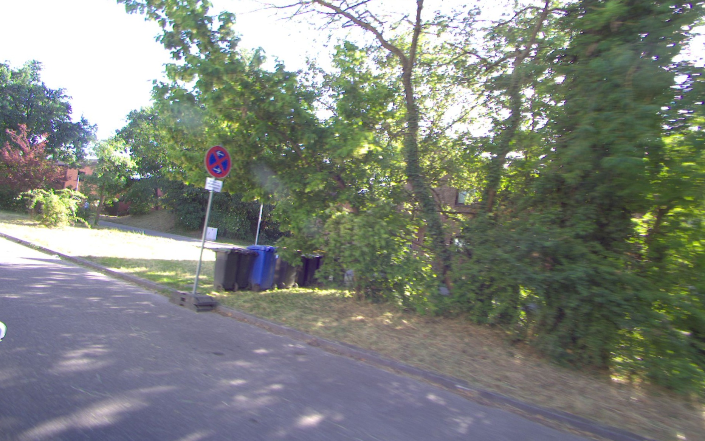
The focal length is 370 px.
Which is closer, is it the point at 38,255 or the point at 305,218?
the point at 305,218

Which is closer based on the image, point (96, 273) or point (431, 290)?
point (431, 290)

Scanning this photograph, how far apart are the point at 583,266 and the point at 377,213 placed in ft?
11.6

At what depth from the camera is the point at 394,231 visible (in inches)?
324

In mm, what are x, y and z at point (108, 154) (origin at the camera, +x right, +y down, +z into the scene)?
(-13874, -3609, 21443)

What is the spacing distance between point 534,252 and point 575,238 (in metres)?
0.90

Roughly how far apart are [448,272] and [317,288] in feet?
13.9

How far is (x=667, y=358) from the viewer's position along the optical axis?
5.00m

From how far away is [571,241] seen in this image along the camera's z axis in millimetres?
5272

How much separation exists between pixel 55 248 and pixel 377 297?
33.0 ft

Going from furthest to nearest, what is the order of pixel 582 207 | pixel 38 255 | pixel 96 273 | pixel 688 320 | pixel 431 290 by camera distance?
pixel 38 255 → pixel 96 273 → pixel 431 290 → pixel 582 207 → pixel 688 320

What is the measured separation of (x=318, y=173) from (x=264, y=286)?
9.35 ft

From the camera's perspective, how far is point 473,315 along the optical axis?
7173 millimetres

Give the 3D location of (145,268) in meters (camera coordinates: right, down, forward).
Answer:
(-5.46, 1.22, 9.84)

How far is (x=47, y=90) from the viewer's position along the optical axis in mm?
28750

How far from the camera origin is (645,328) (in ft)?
15.5

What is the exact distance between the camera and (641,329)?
4.53 m

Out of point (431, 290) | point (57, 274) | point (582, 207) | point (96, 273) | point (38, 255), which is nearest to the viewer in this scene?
point (582, 207)

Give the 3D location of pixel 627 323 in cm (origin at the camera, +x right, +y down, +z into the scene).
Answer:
(351, 127, 470)

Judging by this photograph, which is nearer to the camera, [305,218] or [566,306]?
[566,306]

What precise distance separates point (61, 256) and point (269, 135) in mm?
7649

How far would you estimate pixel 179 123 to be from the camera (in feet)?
30.9

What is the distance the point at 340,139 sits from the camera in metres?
7.23
